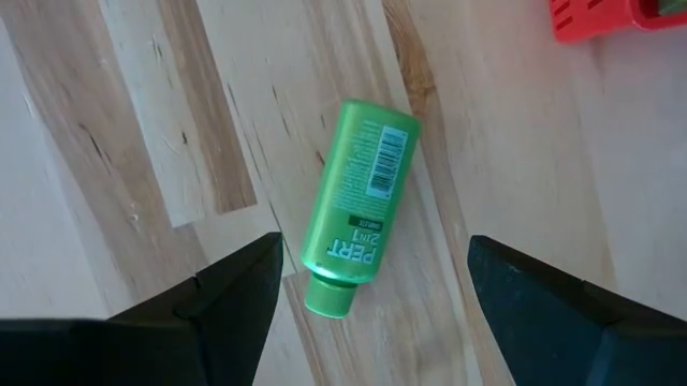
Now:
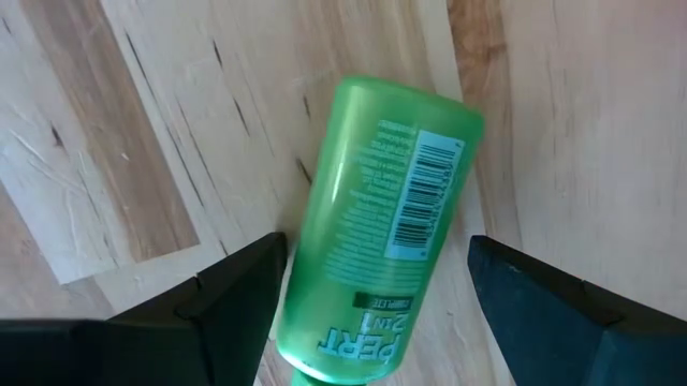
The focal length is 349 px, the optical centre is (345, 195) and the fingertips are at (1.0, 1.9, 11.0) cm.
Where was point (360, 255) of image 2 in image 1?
[352, 193]
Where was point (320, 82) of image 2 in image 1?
[330, 107]
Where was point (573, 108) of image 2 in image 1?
[480, 121]
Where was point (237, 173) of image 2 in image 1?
[282, 160]
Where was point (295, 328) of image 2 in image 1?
[314, 242]
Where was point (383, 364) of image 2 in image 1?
[366, 266]
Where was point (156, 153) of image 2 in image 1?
[236, 148]
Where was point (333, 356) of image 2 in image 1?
[335, 257]
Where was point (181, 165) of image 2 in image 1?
[250, 155]
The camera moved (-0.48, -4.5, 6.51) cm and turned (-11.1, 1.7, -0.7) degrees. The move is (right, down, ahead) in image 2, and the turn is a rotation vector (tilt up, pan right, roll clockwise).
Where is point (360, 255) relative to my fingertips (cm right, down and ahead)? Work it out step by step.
Same point in image 1: (352, 193)
Lens distortion: small
With the camera's turn undone = (352, 193) rotated by (11.1, -1.7, 0.7) degrees = (342, 124)
Parallax in y = 124 - 255 = -131 px
Pixels from centre = 124 - 195 = -71 px
Depth = (focal length * move down - pixels from centre * move ahead) / parallax = (349 * (-4.5) - (-71) * 6.51) / (-131) = (-1570.5 - (-462.21)) / (-131) = -1108.29 / (-131) = 8.5 cm
Right of the camera = (x - centre x) * depth / focal length = (360 - 345) * 8.5 / 349 = 0.4 cm
Down from the camera = (y - centre y) * depth / focal length = (255 - 195) * 8.5 / 349 = 1.5 cm
Offset = (right, down, depth) - fingertips = (0.4, 1.5, 8.5) - (1.0, 1.9, 11.0) = (-0.6, -0.4, -2.5) cm
If I closed now, would that point be between the fingertips? maybe
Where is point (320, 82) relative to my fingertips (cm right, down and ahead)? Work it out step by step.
Same point in image 1: (330, 107)
Lens distortion: small
With the camera's turn undone = (330, 107) rotated by (11.1, -1.7, 0.7) degrees = (320, 30)
Parallax in y = 30 - 82 = -52 px
Pixels from centre = 30 - 195 = -165 px
Depth = (focal length * move down - pixels from centre * move ahead) / parallax = (349 * (-4.5) - (-165) * 6.51) / (-52) = (-1570.5 - (-1074.15)) / (-52) = -496.35 / (-52) = 9.5 cm
Right of the camera = (x - centre x) * depth / focal length = (320 - 345) * 9.5 / 349 = -0.7 cm
Down from the camera = (y - centre y) * depth / focal length = (82 - 195) * 9.5 / 349 = -3.1 cm
Offset = (right, down, depth) - fingertips = (-0.7, -3.1, 9.5) - (1.0, 1.9, 11.0) = (-1.7, -5.0, -1.5) cm
If I closed now, would that point be between the fingertips? no
